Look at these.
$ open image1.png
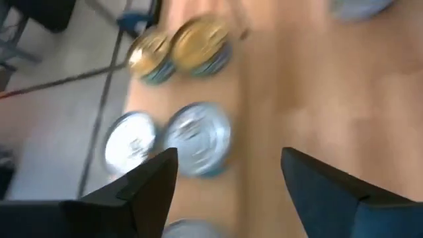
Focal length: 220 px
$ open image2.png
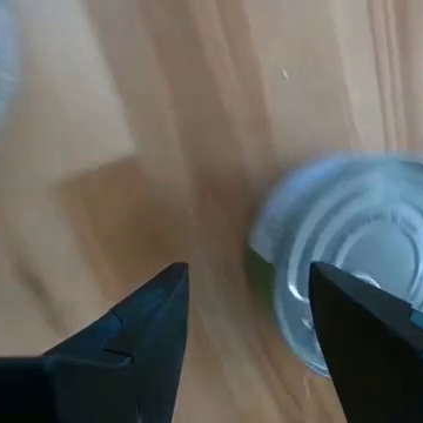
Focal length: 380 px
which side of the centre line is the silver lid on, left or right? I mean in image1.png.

Left.

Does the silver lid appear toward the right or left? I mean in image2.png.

Right.

